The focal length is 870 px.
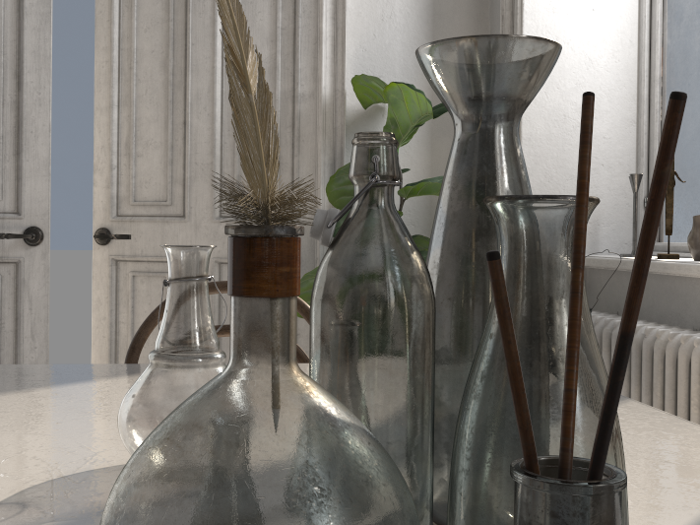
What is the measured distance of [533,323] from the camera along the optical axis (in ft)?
1.56

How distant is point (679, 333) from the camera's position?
2490mm

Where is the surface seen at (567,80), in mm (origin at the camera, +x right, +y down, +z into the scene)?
(821, -690, 3356)

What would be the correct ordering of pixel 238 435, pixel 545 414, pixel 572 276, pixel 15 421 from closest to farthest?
pixel 572 276, pixel 238 435, pixel 545 414, pixel 15 421

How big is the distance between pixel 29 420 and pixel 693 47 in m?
2.78

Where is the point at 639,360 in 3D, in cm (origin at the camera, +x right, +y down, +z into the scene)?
(86, 29, 267)

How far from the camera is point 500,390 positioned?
0.48 m

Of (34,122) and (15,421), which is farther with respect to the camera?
(34,122)

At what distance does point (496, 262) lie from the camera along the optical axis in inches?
10.1

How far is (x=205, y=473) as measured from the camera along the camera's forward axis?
14.4 inches

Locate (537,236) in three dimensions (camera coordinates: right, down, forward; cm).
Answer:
(10, -1, 48)

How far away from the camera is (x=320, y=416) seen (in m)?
0.39

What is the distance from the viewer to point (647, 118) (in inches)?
133

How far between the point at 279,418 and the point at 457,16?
3.48m

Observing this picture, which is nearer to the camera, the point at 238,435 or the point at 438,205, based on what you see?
the point at 238,435

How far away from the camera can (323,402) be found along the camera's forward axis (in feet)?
1.33

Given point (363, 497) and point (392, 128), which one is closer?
point (363, 497)

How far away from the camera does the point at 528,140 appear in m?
3.34

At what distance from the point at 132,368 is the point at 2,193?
7.32 feet

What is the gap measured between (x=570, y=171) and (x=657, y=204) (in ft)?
10.6

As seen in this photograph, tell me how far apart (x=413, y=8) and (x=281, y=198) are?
11.0 feet

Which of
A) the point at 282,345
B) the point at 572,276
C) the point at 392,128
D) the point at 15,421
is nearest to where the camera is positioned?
the point at 572,276

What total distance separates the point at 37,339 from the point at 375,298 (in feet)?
10.3
